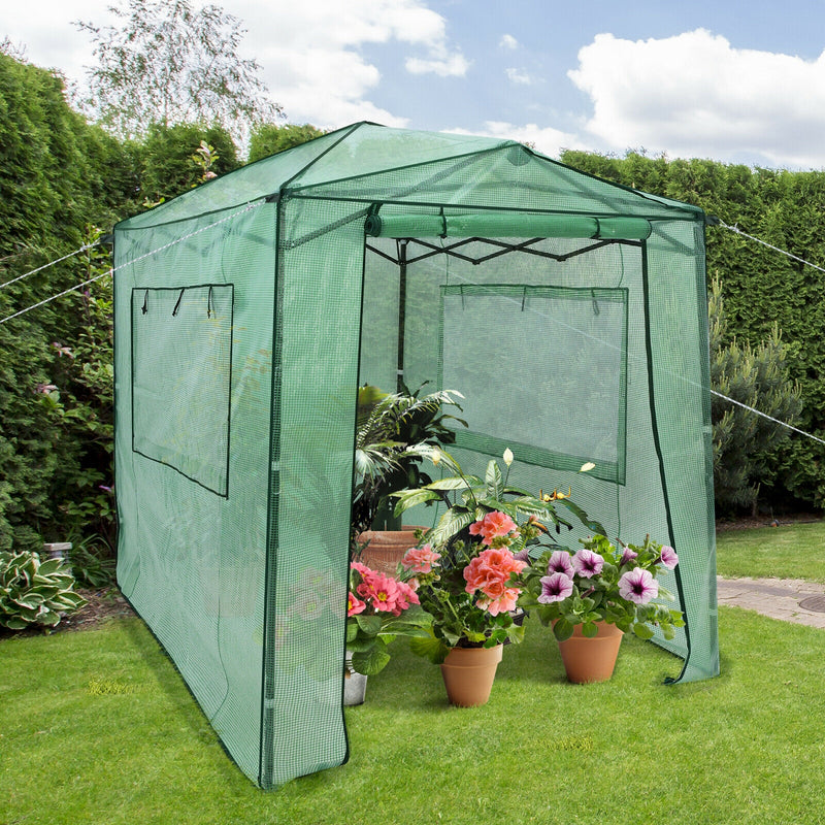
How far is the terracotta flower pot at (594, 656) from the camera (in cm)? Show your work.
Edge pixels: (558, 643), (620, 643)
Actual size ≈ 24.4 cm
Size in the image = 620 - 558 = 62 px
Focal length ≈ 820 px
Depth = focal length · actual size / size in the image = 820 · 24.4 / 62 = 322.7 cm
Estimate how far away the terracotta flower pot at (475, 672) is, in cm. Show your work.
Edge pixels: (470, 648), (470, 707)
Actual size ≈ 21.5 cm
Size in the image = 707 - 648 = 59 px
Depth = focal length · actual size / size in the image = 820 · 21.5 / 59 = 298.8 cm
